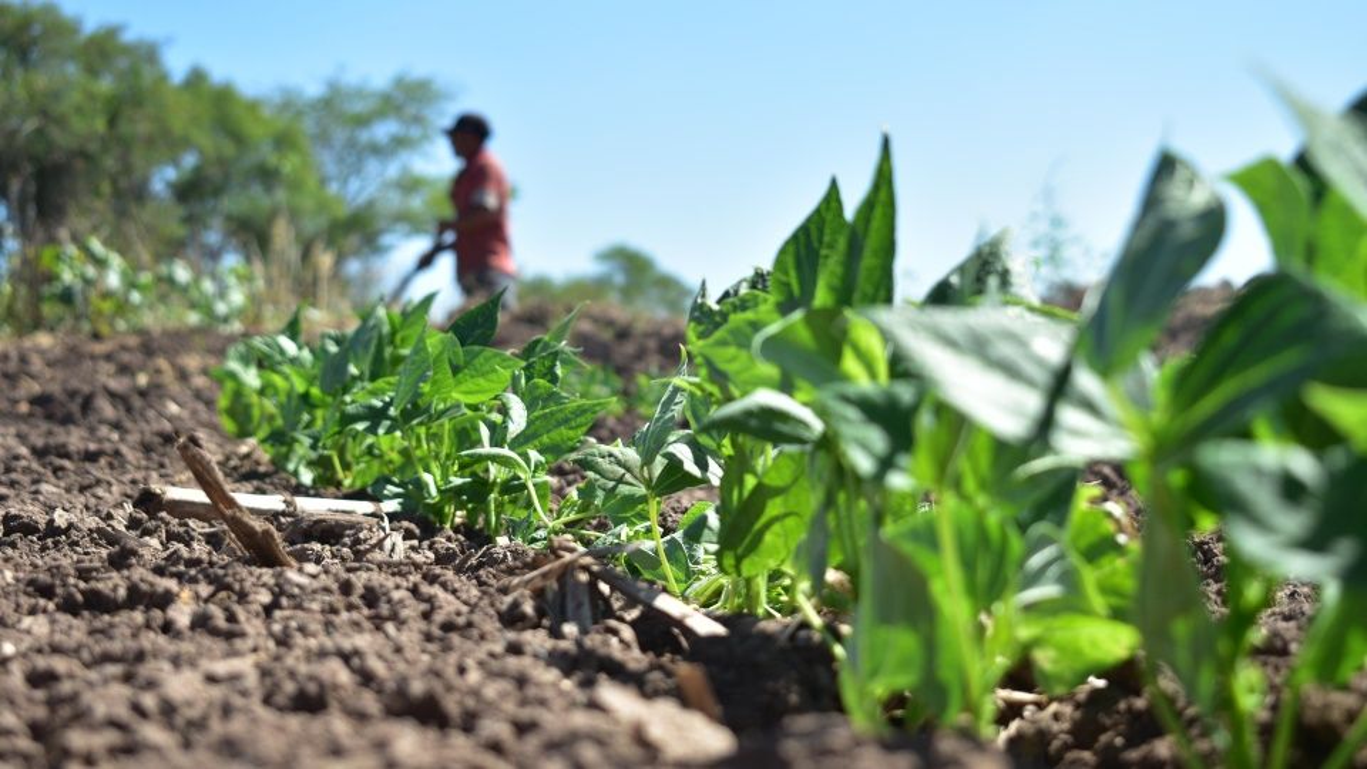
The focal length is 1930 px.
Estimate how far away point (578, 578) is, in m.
0.928
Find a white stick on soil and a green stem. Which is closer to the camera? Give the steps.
White stick on soil: at (259, 506), depth ≈ 114.7 cm
Green stem: at (960, 603), depth ≈ 72.7 cm
Compare the depths: 72.7 < 114.7
Closer to the camera: green stem
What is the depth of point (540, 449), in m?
1.089
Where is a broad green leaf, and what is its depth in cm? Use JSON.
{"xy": [1006, 373], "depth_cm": 69.9}
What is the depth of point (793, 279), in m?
0.838
